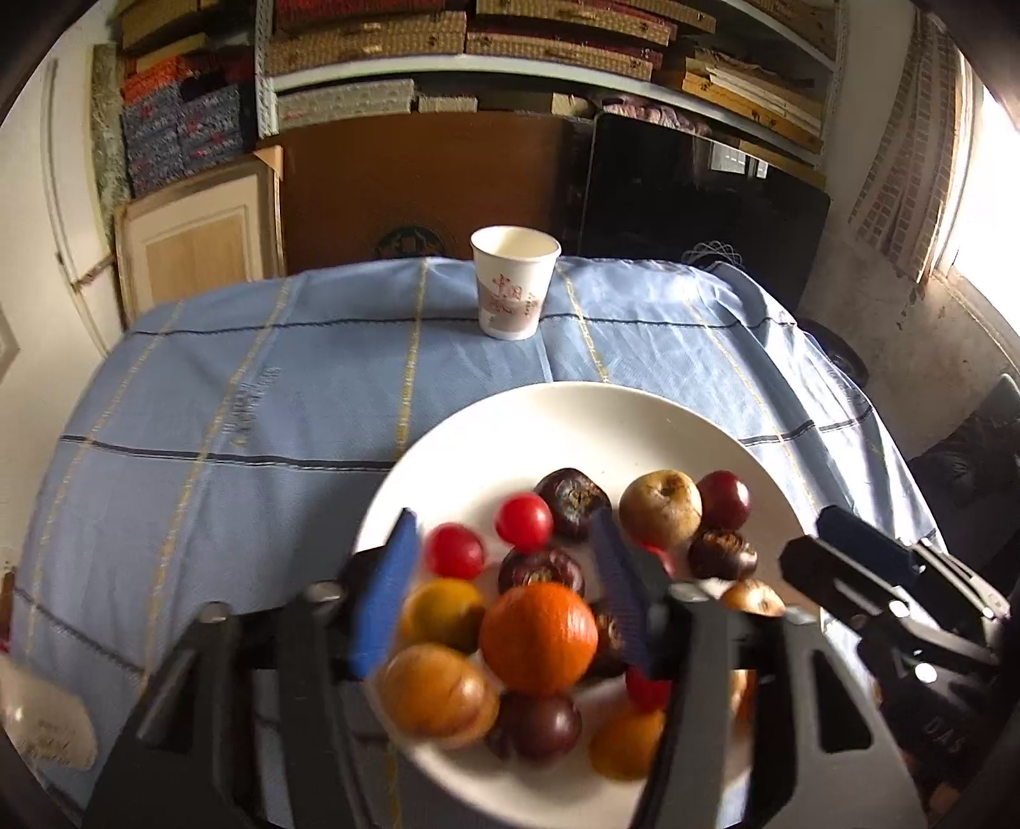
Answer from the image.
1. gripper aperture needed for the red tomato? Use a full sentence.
The real width of the red tomato is roughly 1.1 inches.
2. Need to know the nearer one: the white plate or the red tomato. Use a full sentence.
Of the white plate and the red tomato, the camera is closer to the red tomato.
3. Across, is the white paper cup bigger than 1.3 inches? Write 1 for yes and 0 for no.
1
